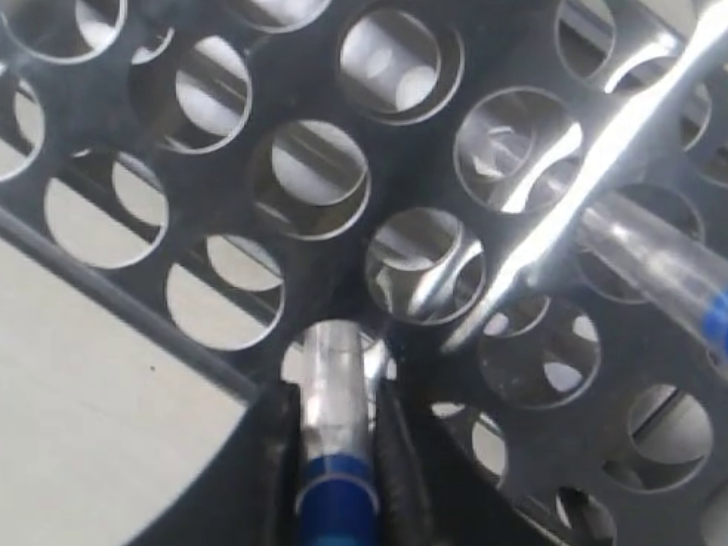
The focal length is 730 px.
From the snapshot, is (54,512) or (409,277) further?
(54,512)

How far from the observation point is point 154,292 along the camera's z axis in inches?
5.17

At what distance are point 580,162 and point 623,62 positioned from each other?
19 millimetres

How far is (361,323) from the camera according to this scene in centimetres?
13.4

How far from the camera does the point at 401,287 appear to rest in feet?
0.45

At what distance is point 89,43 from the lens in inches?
4.97

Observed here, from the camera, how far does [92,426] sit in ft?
0.76

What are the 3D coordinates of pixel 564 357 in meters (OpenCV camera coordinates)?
(0.038, 0.016, 0.140)

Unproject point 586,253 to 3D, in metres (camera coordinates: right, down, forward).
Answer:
(0.039, -0.003, 0.129)

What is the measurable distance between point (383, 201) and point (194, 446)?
0.14 m

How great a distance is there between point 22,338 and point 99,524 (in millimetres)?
66

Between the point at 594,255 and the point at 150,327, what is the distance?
8.0 centimetres

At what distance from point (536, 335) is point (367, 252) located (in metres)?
0.04

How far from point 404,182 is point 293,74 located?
0.03 metres

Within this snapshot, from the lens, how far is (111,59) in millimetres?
123

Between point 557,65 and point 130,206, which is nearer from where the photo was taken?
point 557,65

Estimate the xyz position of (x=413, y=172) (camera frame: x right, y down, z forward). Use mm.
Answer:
(9, -18, 127)

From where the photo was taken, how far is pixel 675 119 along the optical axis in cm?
12.3

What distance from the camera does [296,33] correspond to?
12.2 centimetres

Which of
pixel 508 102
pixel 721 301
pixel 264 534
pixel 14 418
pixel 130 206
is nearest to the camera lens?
pixel 264 534

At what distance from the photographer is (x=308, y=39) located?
0.12m

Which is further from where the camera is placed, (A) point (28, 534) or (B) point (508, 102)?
(A) point (28, 534)

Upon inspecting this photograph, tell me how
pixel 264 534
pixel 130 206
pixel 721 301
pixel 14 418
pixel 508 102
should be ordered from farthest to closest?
pixel 14 418
pixel 130 206
pixel 508 102
pixel 721 301
pixel 264 534
